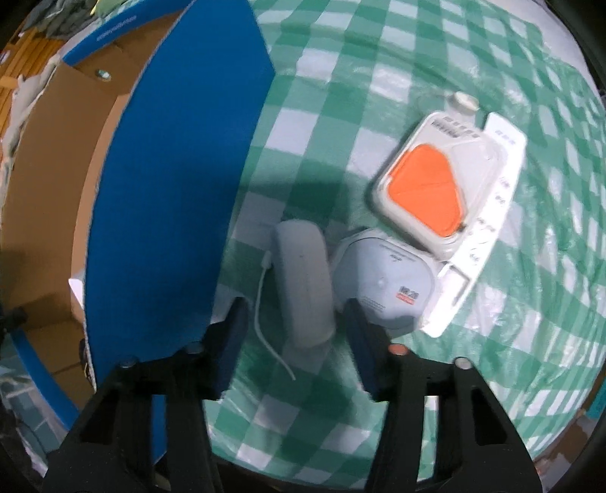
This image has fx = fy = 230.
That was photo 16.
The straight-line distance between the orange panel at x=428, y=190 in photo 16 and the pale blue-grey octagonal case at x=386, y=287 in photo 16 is 5.9 centimeters.
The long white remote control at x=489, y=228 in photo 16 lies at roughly 11.6 centimeters from the camera.
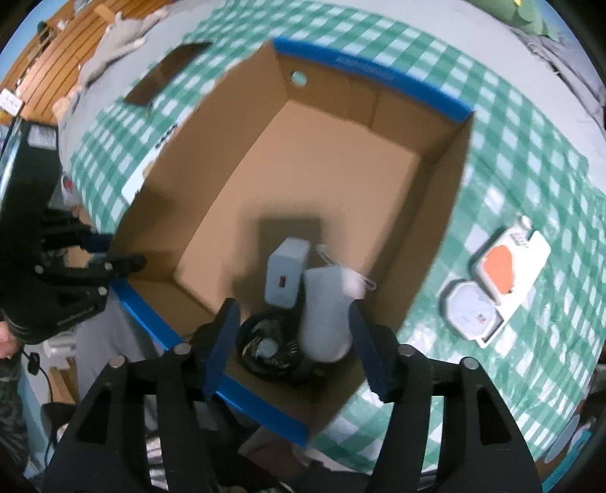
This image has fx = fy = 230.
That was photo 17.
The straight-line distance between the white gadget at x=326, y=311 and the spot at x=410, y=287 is 7.2 centimeters.
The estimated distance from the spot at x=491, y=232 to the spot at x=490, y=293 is 7.9 centimeters.
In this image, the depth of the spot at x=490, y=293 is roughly 18.5 centimeters.
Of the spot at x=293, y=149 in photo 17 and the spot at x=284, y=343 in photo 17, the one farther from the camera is the spot at x=293, y=149 in photo 17.
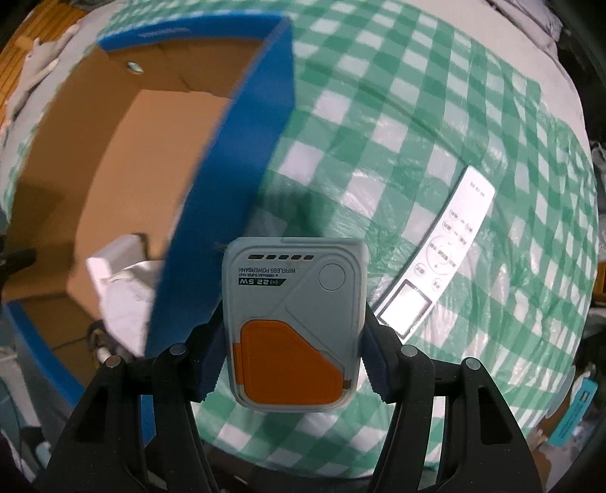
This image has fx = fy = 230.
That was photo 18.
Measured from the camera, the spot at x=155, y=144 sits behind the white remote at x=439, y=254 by 3.5 centimeters.
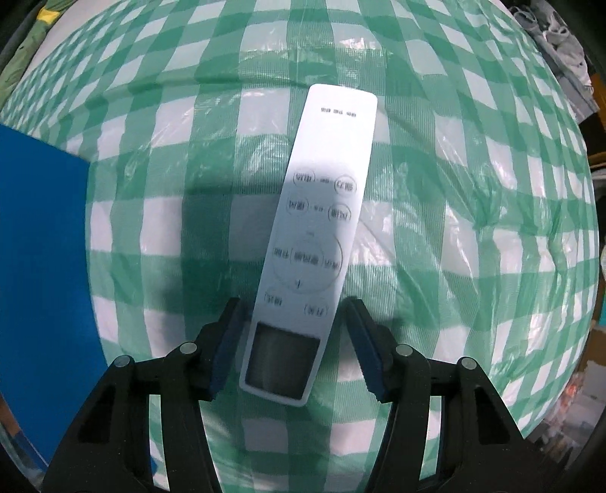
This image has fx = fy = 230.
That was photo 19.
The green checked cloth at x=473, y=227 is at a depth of 9.2 centimeters.
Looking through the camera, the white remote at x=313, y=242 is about 10.0 centimeters away.
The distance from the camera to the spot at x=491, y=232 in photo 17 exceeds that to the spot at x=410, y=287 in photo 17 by 6.9 centimeters.
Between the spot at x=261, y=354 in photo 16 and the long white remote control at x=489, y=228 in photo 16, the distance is 18.1 centimeters.
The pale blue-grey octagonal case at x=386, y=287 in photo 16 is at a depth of 12.0 centimeters.
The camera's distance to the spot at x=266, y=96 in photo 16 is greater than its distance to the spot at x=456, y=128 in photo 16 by 4.8 centimeters.
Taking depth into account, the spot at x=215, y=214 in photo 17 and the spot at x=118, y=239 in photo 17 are 12.8 centimeters apart.
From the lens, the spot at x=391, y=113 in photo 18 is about 19.7 centimeters away.
